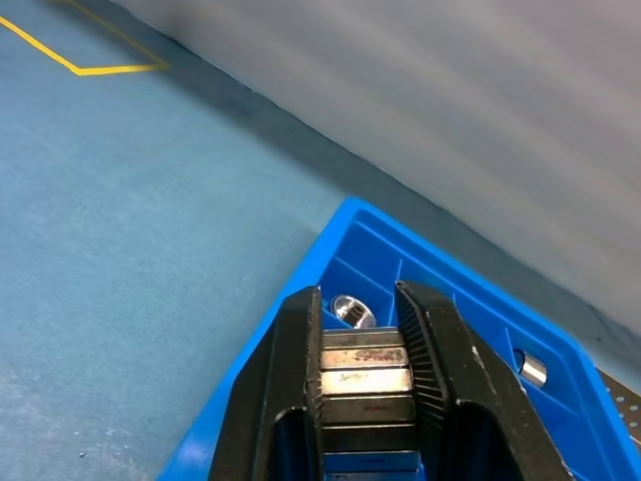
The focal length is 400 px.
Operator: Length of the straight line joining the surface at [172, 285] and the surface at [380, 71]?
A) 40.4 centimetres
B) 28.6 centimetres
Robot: A) 40.4 centimetres
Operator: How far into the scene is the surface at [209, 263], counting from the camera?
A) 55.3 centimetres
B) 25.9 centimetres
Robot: B) 25.9 centimetres
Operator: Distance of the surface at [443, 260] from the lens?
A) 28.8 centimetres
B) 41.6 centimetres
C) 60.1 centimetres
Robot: A) 28.8 centimetres
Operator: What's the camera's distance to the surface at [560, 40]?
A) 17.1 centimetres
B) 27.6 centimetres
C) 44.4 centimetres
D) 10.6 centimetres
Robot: C) 44.4 centimetres
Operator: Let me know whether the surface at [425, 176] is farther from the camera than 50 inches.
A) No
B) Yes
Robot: A) No
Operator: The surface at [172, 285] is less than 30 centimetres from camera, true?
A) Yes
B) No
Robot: A) Yes
